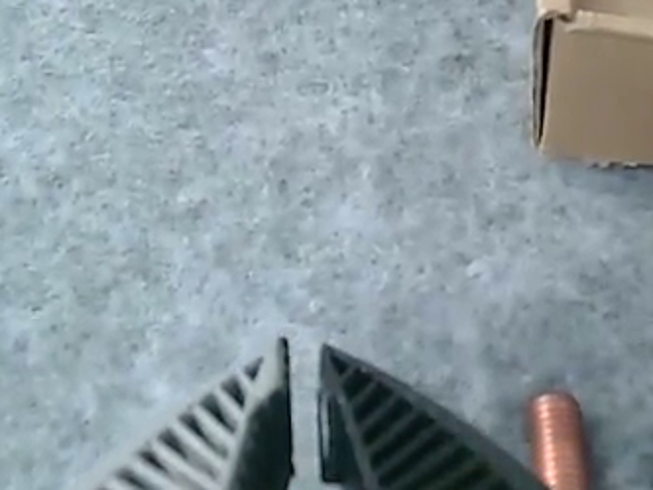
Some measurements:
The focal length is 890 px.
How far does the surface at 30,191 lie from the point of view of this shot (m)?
0.199 m.
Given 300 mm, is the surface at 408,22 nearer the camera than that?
Yep.
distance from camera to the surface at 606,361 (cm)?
15.9 cm.
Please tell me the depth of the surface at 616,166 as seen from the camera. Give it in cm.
17.6 cm.
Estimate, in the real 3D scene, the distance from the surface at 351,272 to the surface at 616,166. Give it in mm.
58 mm.
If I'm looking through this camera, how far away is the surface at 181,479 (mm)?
97 mm.
